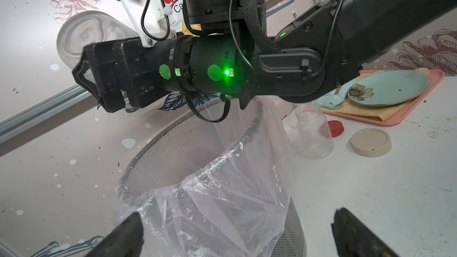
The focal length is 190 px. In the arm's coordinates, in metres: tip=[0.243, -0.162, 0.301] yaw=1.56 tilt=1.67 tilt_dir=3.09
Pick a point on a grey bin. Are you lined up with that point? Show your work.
Grey bin: at (151, 155)
Spot straight below the gripper: below the image
Error right in the image ≈ -0.187 m
Error up in the image ≈ 0.229 m
Image right, in the arm's axes = (cos(yaw), sin(yaw)) = (cos(1.56), sin(1.56)) = (0.011, 1.000)
Image up, in the arm's axes = (-sin(yaw), cos(yaw)) = (-1.000, 0.011)
Move = error right * image right + error up * image up = -0.187 * (0.011, 1.000) + 0.229 * (-1.000, 0.011) = (-0.231, -0.184) m
New position = tip + move = (0.243, -0.162) + (-0.231, -0.184) = (0.012, -0.346) m
Length of the move = sqrt((-0.231)^2 + (-0.184)^2) = 0.295 m
Lined up (within 0.02 m)? 0.295 >= 0.02, so no
